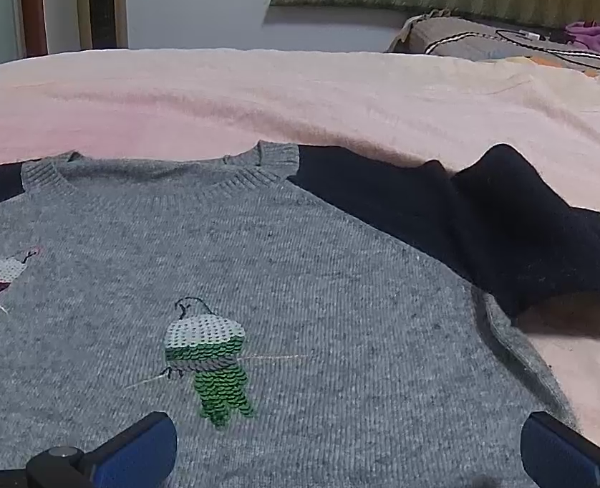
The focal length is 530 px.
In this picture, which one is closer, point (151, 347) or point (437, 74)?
point (151, 347)

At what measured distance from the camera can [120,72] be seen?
0.613m

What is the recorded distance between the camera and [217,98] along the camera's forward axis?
0.515 m

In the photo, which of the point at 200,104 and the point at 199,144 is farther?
the point at 200,104

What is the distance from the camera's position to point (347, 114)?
47.5cm

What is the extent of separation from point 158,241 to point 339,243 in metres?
0.111

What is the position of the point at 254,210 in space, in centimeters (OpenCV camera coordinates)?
(-3.0, -2.2, 34.9)

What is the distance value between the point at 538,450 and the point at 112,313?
0.215 metres

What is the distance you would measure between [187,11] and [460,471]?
5.218 ft

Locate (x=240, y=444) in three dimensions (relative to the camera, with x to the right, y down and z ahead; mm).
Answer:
(-24, 76, 193)

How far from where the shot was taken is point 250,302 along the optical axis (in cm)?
26.9

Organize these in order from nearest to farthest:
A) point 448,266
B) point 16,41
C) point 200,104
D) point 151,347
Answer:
1. point 151,347
2. point 448,266
3. point 200,104
4. point 16,41

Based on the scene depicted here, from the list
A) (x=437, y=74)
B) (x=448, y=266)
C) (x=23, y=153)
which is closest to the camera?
(x=448, y=266)

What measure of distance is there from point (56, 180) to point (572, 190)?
40.3 centimetres

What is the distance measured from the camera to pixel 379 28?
1508 millimetres

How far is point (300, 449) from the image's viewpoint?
190 mm

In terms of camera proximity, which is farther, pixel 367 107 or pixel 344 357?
pixel 367 107

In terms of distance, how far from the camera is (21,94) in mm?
562

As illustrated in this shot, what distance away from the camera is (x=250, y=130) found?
1.555 feet

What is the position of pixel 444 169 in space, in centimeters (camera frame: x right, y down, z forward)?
(10.5, -5.5, 37.6)

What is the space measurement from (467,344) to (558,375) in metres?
0.045

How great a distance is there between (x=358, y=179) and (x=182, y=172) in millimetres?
129

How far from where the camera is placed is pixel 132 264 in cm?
30.3
